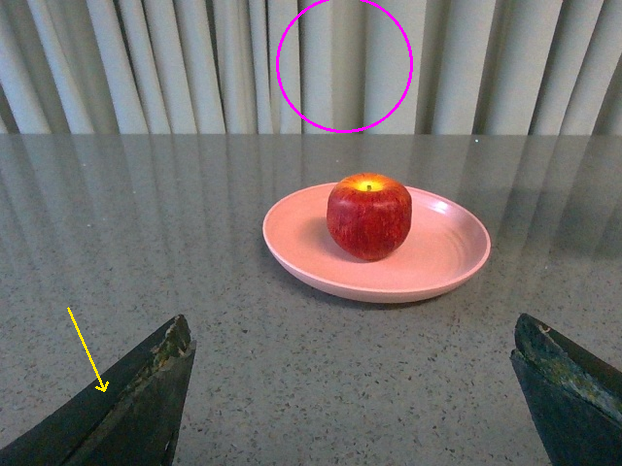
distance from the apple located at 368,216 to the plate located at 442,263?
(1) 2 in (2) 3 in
2
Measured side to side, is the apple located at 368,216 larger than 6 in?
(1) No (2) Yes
1
